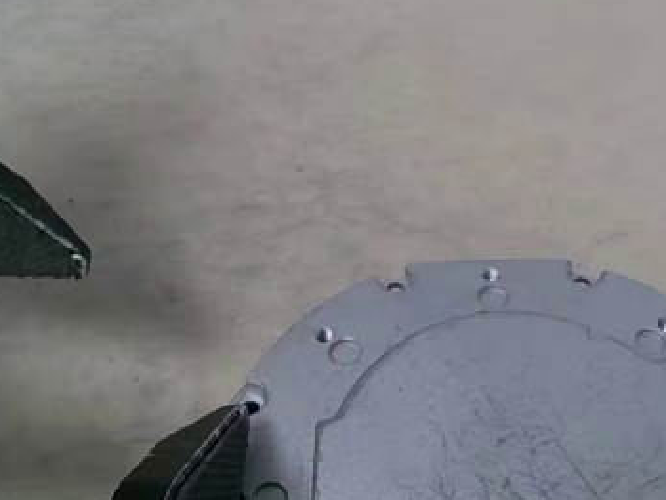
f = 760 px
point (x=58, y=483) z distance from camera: 145 millimeters
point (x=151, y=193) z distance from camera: 204 millimeters
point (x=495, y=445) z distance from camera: 97 millimeters
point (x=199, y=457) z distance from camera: 88 millimeters
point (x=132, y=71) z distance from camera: 245 millimeters
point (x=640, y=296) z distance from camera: 116 millimeters
